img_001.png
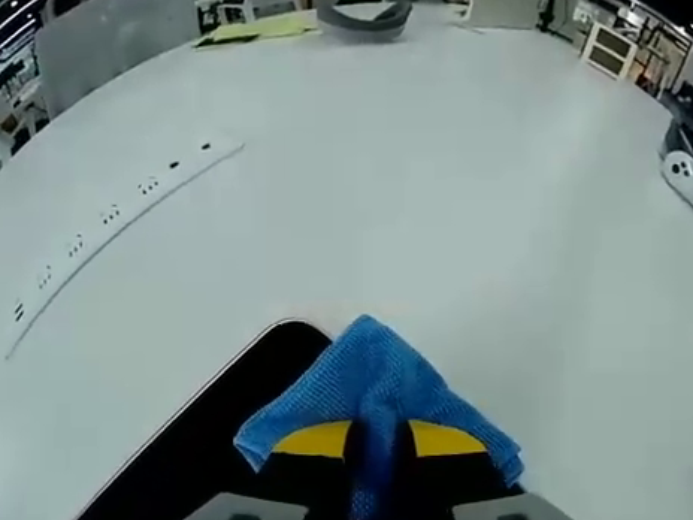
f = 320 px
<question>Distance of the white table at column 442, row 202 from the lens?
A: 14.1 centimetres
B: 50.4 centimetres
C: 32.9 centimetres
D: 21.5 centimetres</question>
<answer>D</answer>
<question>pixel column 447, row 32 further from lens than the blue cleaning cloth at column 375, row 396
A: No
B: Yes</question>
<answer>B</answer>
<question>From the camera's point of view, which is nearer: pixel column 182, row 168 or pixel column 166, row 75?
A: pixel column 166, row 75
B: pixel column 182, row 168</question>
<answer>B</answer>
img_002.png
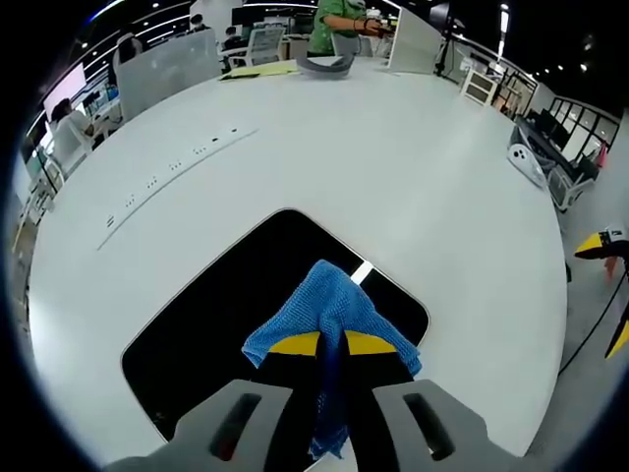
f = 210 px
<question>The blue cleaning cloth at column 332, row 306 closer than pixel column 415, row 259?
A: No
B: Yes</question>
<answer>B</answer>
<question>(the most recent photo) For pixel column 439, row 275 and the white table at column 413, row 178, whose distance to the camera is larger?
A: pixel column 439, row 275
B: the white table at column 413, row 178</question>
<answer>B</answer>
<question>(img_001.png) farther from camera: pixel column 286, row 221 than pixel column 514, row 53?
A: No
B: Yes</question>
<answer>A</answer>
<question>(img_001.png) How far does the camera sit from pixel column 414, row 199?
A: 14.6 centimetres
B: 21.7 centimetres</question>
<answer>B</answer>
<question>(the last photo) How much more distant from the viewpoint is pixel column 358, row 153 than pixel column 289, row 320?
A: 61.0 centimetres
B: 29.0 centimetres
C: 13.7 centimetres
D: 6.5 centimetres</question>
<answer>C</answer>
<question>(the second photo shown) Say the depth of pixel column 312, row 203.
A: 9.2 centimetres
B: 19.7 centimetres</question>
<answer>B</answer>
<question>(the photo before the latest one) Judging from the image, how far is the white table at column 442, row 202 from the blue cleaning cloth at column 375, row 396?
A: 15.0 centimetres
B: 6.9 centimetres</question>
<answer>A</answer>
